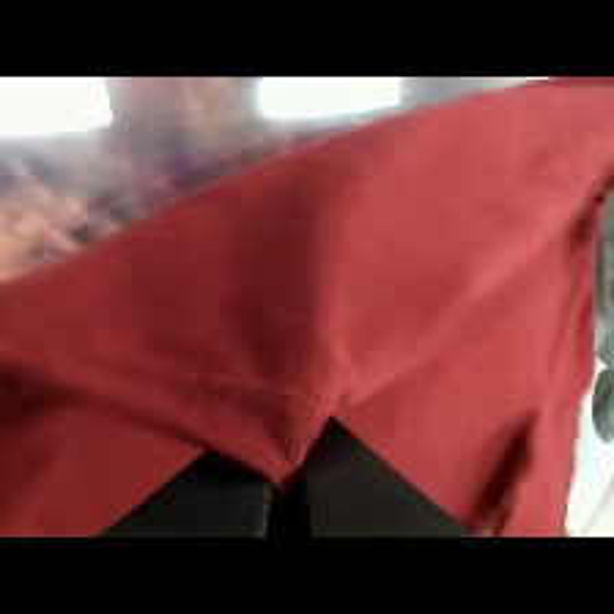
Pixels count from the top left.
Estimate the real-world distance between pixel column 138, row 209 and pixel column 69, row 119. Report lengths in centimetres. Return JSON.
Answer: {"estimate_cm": 4.1}
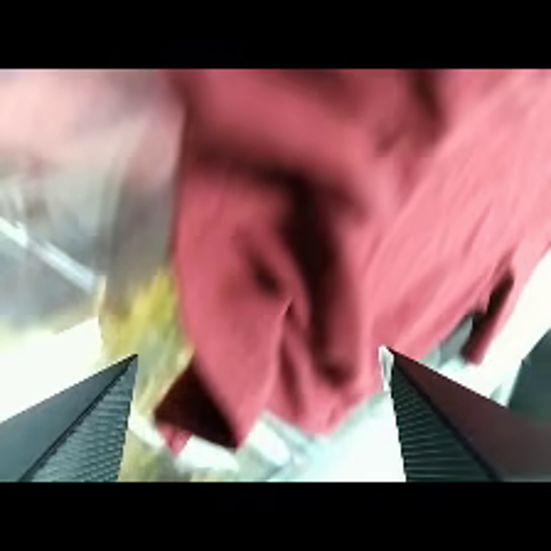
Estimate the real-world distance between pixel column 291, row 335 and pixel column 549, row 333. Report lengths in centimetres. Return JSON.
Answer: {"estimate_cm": 56.7}
